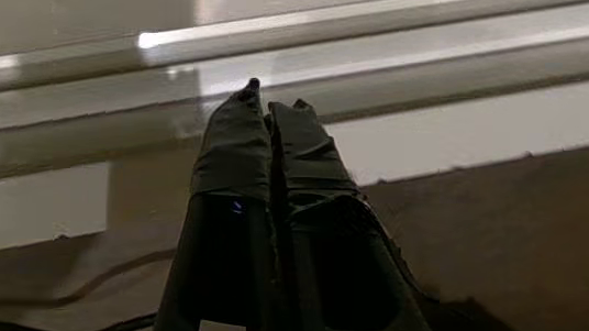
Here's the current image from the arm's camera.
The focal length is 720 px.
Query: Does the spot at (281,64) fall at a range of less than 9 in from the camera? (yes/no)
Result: No.
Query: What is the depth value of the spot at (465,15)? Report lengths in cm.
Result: Around 31.8 cm.
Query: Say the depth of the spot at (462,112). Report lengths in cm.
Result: Around 32.8 cm.
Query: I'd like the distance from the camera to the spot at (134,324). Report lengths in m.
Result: Around 0.642 m.
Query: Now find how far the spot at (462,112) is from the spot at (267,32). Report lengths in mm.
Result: Around 98 mm.
